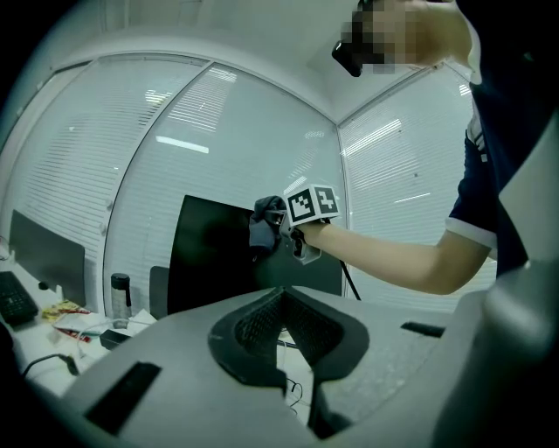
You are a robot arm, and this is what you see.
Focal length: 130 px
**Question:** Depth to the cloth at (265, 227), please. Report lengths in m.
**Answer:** 0.367

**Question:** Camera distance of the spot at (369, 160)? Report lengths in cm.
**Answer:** 82.5

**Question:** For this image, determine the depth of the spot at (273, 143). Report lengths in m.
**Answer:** 0.704

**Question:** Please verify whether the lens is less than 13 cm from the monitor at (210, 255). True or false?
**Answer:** false

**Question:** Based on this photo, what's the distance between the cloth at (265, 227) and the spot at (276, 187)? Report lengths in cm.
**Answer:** 35.5

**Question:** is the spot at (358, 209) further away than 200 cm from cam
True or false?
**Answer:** false

